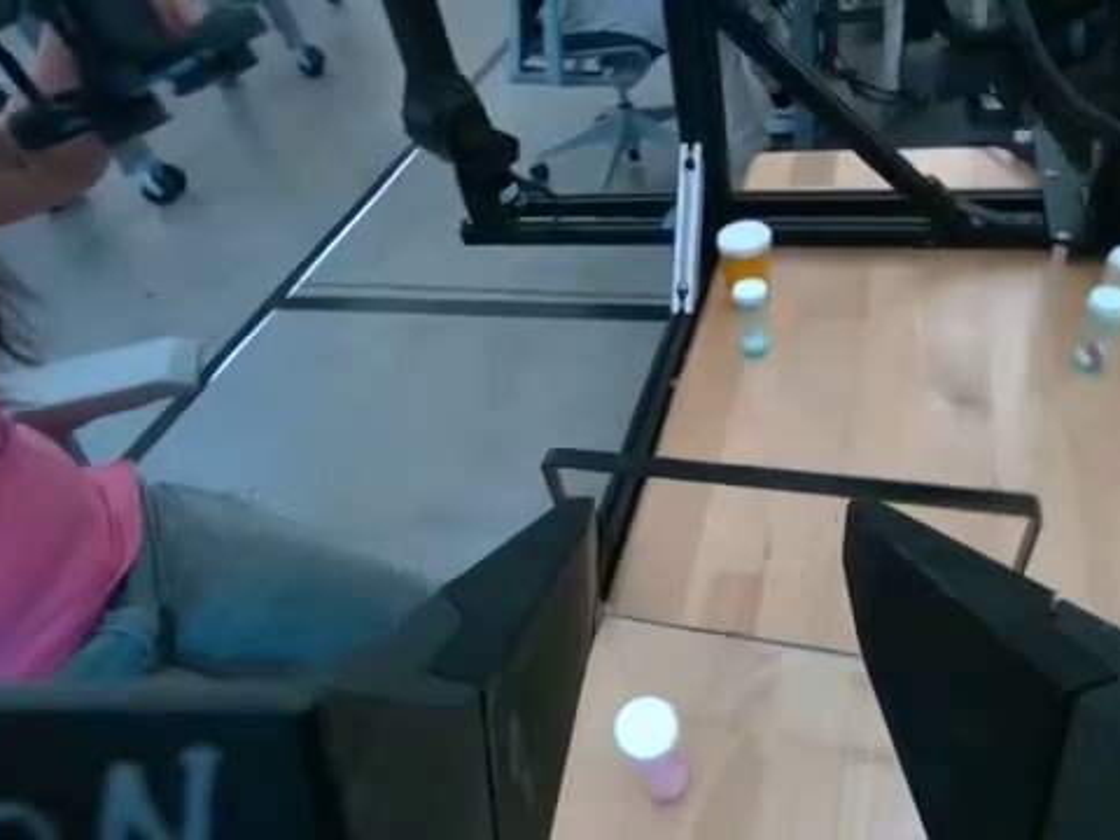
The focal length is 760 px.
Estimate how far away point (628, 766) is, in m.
0.367
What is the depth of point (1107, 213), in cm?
63.6
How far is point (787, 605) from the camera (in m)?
0.466
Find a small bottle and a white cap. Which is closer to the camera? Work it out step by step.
Small bottle: at (752, 290), depth ≈ 59.5 cm
White cap: at (647, 715), depth ≈ 32.0 cm
Compare the depths: 32.0 < 59.5
Closer to the camera: white cap
